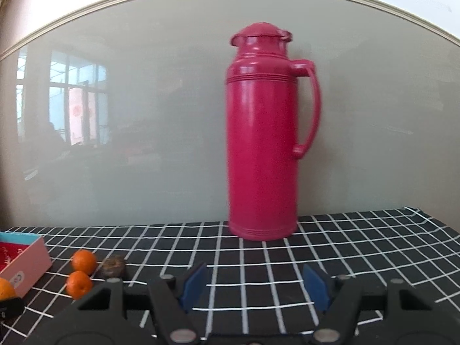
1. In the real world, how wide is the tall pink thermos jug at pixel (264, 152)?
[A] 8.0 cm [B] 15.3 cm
B
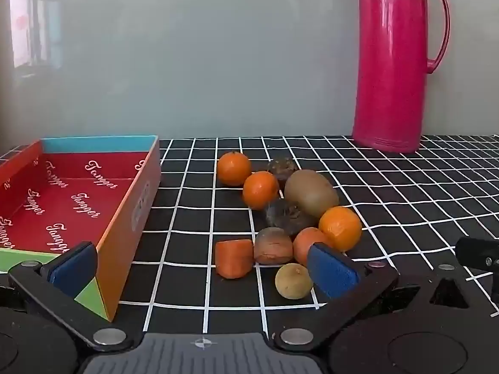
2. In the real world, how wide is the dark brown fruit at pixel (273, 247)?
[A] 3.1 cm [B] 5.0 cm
A
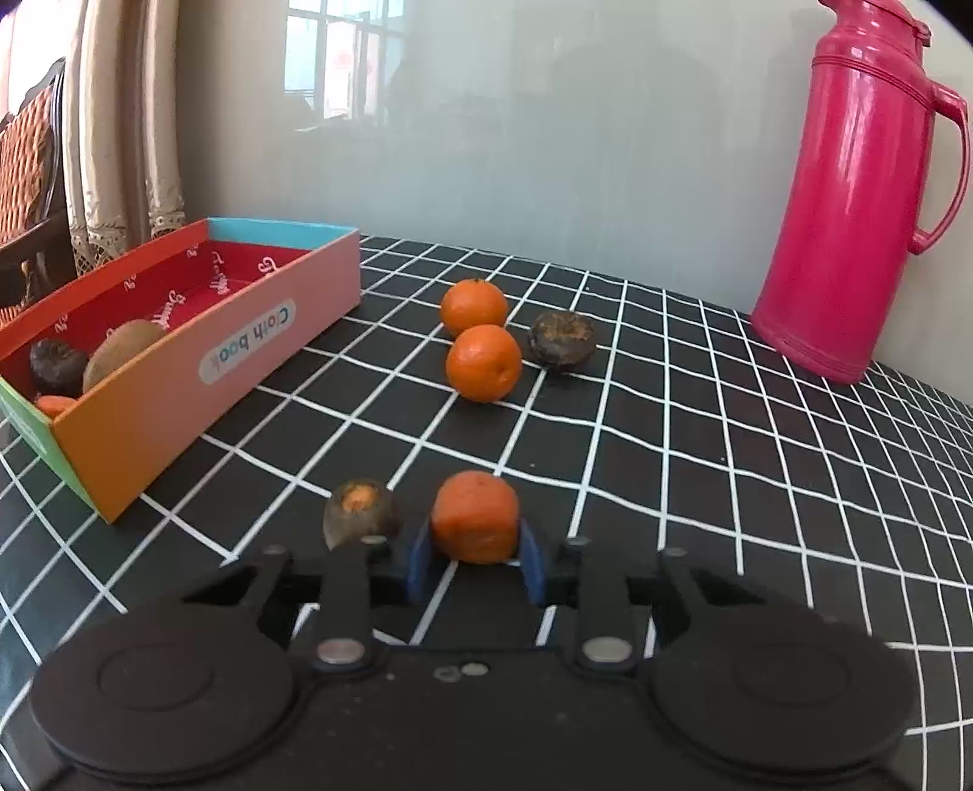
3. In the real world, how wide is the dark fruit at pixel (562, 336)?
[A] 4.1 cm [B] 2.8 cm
A
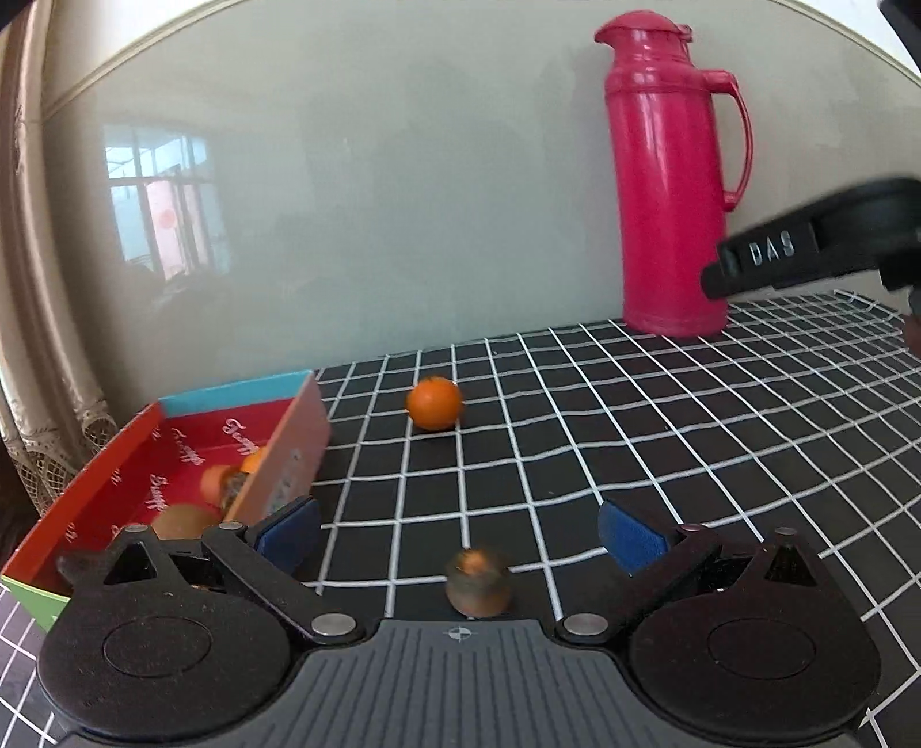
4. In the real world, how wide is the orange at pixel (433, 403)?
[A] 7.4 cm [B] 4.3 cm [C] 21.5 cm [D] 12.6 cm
B
